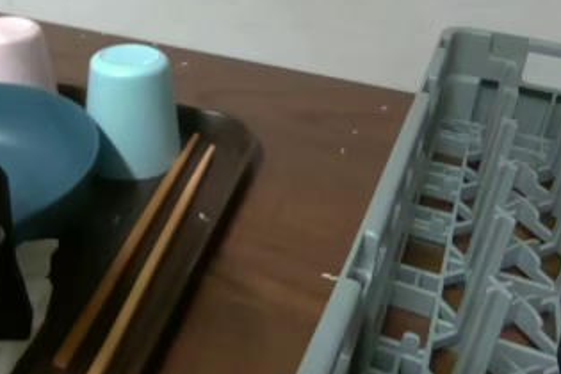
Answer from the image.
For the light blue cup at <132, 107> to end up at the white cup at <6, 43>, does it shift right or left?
left
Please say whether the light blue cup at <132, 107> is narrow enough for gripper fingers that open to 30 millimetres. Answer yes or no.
no
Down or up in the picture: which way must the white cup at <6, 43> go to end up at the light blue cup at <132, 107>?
down
